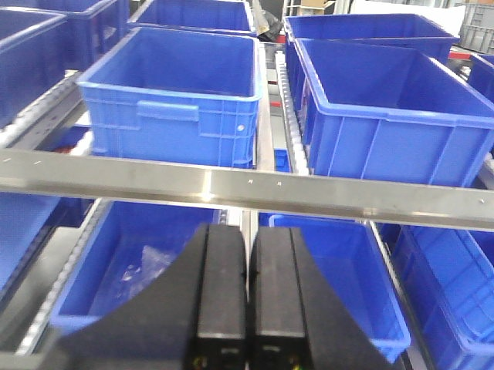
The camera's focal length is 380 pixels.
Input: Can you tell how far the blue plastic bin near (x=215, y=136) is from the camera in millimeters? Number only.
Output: 688
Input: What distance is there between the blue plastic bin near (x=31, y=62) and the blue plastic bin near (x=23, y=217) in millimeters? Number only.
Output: 370
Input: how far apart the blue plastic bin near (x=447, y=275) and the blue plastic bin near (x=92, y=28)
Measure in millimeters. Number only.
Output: 1108
